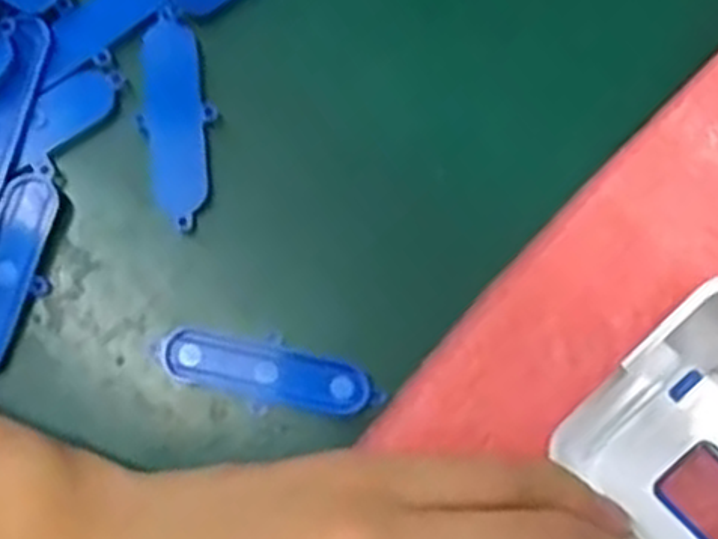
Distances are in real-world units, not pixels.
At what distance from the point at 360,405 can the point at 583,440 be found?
5.4cm

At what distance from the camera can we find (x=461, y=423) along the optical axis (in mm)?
266

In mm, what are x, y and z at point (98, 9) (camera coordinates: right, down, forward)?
(-71, -71, 286)

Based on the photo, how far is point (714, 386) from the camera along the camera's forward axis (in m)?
0.26

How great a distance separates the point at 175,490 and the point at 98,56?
0.12 m

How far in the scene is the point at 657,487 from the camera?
264mm

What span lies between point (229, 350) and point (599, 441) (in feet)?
0.30

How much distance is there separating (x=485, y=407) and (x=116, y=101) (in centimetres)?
12.4

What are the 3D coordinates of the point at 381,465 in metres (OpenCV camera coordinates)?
(0.005, 0.042, 0.233)

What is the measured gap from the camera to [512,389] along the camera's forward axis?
0.27 metres

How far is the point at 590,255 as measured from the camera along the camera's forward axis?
0.897 ft

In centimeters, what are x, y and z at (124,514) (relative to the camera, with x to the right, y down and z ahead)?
(-5.0, 5.2, 23.0)

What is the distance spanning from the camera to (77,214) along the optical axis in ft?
0.94

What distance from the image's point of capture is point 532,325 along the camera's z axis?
0.887 feet

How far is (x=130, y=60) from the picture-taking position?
28.5cm

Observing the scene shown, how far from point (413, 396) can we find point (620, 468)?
0.166 ft

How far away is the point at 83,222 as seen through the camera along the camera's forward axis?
11.21 inches
